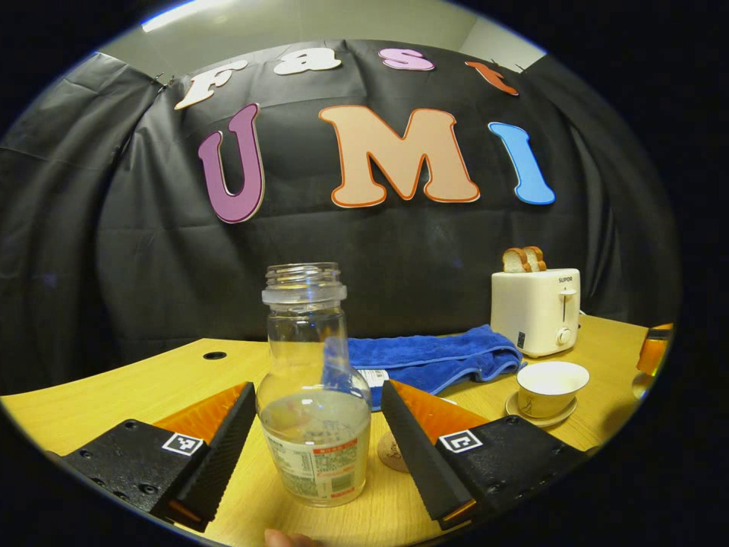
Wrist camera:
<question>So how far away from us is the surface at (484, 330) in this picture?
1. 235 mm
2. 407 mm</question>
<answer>2</answer>
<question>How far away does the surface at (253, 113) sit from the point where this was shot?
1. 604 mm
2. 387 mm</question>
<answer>2</answer>
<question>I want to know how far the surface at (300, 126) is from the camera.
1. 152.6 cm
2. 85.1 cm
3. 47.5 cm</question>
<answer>3</answer>
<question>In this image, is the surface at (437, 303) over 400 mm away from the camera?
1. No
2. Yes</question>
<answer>2</answer>
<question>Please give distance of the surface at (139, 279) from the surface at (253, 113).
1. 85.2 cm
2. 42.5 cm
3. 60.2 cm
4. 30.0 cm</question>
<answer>3</answer>
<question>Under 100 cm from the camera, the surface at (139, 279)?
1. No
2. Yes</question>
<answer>2</answer>
